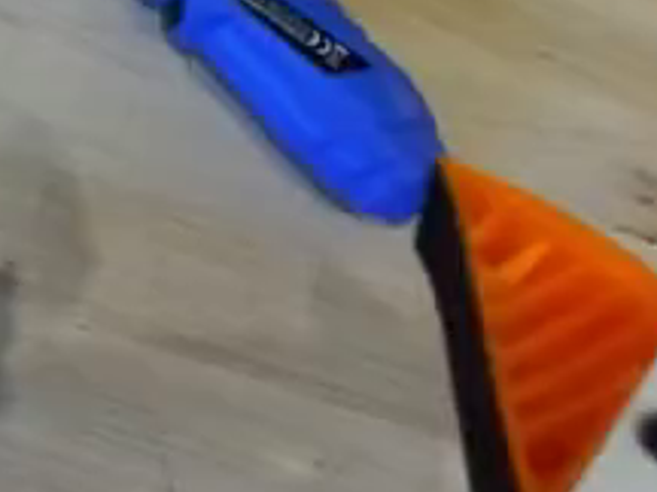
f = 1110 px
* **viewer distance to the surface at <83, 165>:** 379 millimetres
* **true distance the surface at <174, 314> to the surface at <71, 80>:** 90 millimetres
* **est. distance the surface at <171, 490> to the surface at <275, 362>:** 55 millimetres
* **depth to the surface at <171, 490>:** 377 millimetres
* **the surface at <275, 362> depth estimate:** 393 millimetres
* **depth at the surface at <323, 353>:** 398 millimetres
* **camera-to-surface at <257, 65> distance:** 362 millimetres
